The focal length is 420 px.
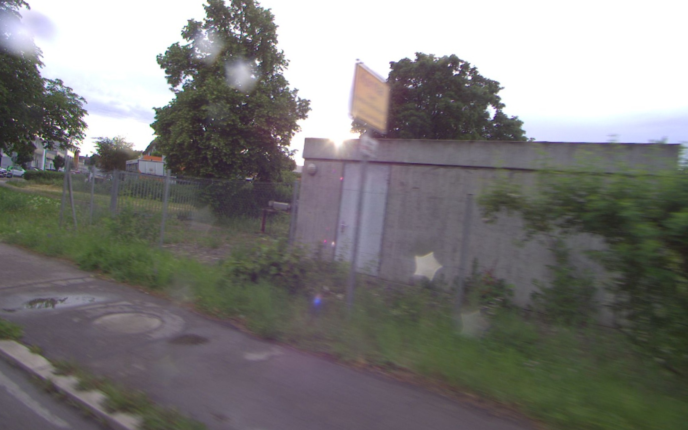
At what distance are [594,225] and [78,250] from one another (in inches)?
312

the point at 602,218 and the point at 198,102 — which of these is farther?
the point at 198,102

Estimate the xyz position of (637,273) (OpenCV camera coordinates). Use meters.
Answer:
(2.99, 0.57, 4.38)

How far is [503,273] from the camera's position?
27.4ft

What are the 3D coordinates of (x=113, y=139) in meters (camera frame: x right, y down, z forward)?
(-30.09, -9.54, 53.12)

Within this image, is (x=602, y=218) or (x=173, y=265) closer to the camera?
(x=602, y=218)

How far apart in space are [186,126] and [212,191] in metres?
3.22

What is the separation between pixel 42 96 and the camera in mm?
23022

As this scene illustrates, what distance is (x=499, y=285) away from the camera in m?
8.33

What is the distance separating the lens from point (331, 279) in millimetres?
6144

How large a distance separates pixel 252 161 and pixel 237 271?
14786 millimetres

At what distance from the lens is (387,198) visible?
31.7ft

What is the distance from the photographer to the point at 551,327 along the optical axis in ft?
24.3

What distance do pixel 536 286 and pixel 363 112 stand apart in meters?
5.26

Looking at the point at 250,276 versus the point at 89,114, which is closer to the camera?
the point at 250,276

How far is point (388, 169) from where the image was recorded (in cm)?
968

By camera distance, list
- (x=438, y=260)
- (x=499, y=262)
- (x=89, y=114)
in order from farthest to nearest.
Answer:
(x=89, y=114)
(x=438, y=260)
(x=499, y=262)

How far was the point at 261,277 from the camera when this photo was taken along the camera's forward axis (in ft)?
20.1

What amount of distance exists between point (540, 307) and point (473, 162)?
2985mm

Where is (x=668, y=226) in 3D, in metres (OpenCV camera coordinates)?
(3.22, 0.11, 4.29)

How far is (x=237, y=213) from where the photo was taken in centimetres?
2166

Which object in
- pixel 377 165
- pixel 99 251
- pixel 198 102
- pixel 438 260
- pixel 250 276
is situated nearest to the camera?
pixel 250 276

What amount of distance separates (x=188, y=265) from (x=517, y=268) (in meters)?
6.25
